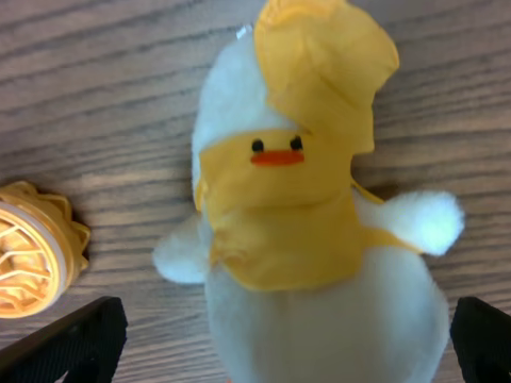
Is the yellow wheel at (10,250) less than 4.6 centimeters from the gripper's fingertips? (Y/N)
N
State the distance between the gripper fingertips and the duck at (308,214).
About 0.031 meters straight-line.
